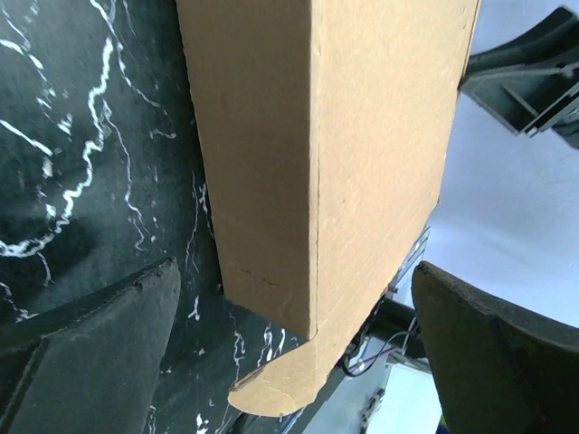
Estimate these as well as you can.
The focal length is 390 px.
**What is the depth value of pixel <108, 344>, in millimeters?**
95 millimeters.

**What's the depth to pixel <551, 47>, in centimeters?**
34.1 centimeters.

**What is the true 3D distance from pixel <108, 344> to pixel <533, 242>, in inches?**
30.3 inches.

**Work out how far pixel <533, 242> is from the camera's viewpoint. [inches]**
27.2 inches.

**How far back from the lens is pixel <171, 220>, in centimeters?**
18.3 centimeters.

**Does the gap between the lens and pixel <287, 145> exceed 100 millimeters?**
Yes.

